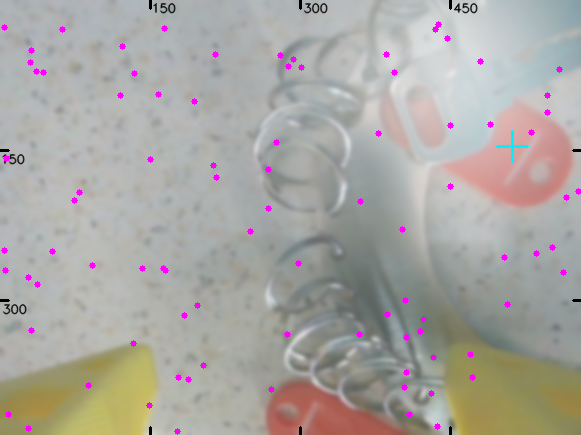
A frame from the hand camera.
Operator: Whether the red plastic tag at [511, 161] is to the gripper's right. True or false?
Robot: True.
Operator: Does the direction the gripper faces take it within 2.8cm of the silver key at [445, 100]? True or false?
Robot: False.
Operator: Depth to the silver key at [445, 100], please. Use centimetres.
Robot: About 9.3cm.
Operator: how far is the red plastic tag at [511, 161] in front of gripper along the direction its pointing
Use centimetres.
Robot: About 2.4cm.
